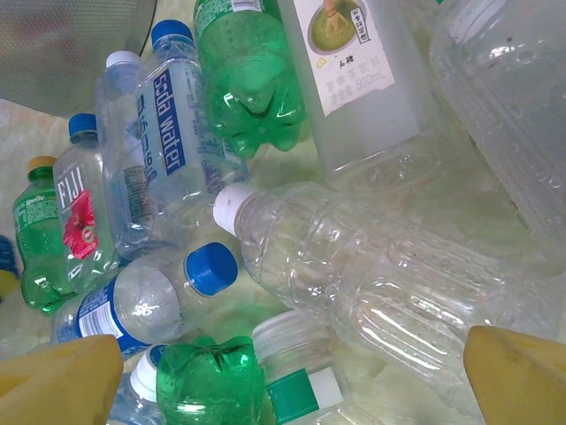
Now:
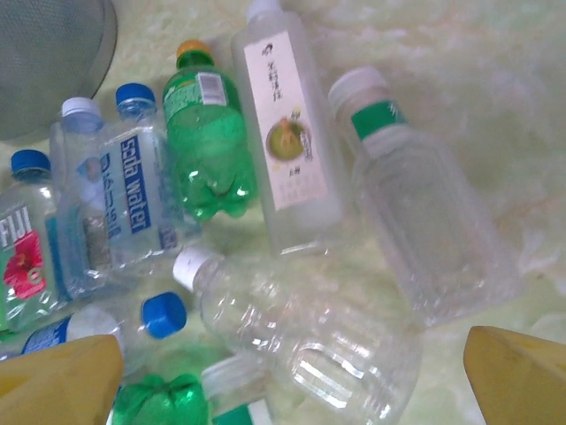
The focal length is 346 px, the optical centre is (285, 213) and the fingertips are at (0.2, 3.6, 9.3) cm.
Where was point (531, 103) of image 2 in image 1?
out of view
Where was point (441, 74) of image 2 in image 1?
out of view
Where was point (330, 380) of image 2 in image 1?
[412, 335]
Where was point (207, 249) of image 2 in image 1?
[250, 186]
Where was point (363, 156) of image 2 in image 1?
[444, 22]
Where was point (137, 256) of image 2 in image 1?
[175, 200]
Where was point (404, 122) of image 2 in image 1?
out of view
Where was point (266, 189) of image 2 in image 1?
[311, 92]
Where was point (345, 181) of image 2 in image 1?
[419, 66]
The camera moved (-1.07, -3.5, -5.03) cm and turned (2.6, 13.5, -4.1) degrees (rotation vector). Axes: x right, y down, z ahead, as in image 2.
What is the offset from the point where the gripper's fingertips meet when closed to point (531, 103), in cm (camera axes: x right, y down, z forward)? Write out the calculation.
In image 1: out of view, so can't triangulate
Estimated depth: about 23.0 cm
Right of the camera: about 16.7 cm
Down from the camera: about -7.4 cm
From the fingertips = (right, down, depth) - fingertips = (16.7, -7.4, 23.0) - (0.2, 3.6, 9.3) = (16.5, -11.0, 13.7) cm
Is that point where the fingertips would close? no
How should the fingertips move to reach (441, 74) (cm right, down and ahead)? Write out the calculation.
In image 1: out of view, so can't triangulate
Estimated depth: about 25.3 cm
Right of the camera: about 11.6 cm
Down from the camera: about -10.2 cm
From the fingertips = (right, down, depth) - fingertips = (11.6, -10.2, 25.3) - (0.2, 3.6, 9.3) = (11.4, -13.8, 16.0) cm
Is that point where the fingertips would close? no
